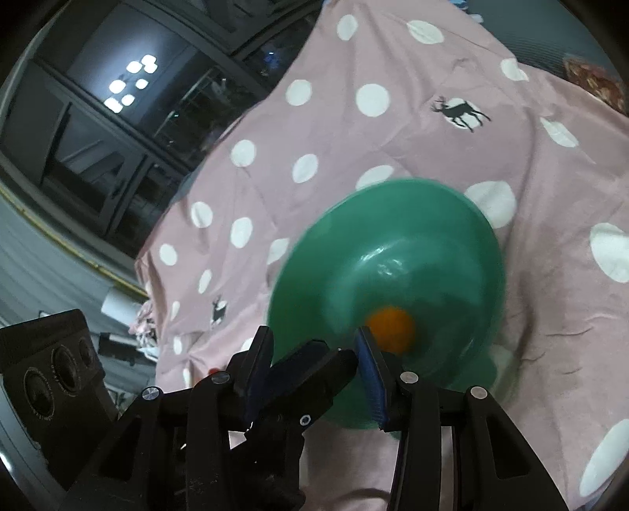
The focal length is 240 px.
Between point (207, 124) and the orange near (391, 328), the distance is 129.5 cm.
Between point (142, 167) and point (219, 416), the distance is 134.3 cm.
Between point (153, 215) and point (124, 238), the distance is 28.6 cm.
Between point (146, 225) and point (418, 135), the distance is 147.5 cm.
